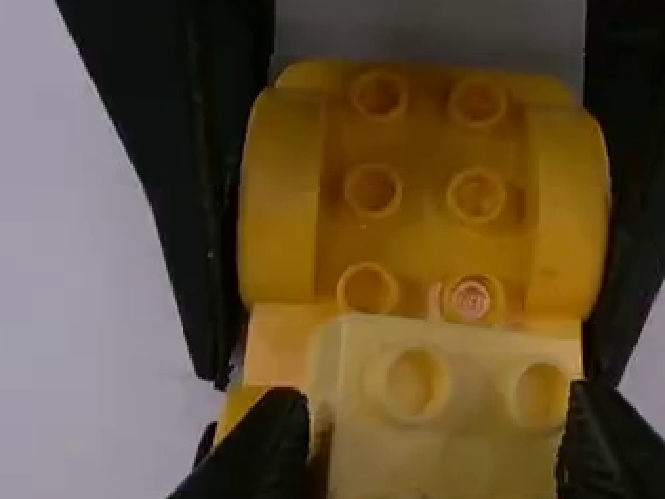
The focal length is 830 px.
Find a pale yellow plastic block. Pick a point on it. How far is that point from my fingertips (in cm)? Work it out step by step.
Where the fingertips would meet: at (444, 432), depth ≈ 9.5 cm
Pale yellow plastic block: at (442, 415), depth ≈ 9.6 cm
Ahead = object depth − fingertip depth = 9.6 − 9.5 = 0.1 cm
Right of the fingertips ≈ 0.0 cm
Down from the fingertips ≈ -0.2 cm
Total distance = √(ahead² + right² + down²) = √(0.1² + 0.0² + (-0.2)²) = 0.2 cm
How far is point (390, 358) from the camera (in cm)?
9.7
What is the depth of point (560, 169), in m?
0.122
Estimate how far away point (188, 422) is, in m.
0.136
